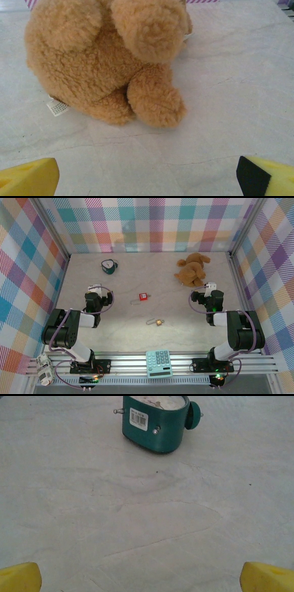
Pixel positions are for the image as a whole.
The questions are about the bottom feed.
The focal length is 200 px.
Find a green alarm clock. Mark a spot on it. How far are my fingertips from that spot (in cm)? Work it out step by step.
Where the fingertips would meet: at (140, 574), depth ≈ 9.3 cm
Green alarm clock: at (156, 417), depth ≈ 22.8 cm
Forward = object depth - fingertip depth = 22.8 - 9.3 = 13.5 cm
Right of the fingertips ≈ 1.9 cm
Down from the fingertips ≈ -12.9 cm
Total distance = √(forward² + right² + down²) = √(13.5² + 1.9² + (-12.9)²) = 18.8 cm
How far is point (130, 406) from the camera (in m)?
0.240
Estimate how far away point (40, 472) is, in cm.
23.8
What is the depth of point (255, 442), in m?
0.279
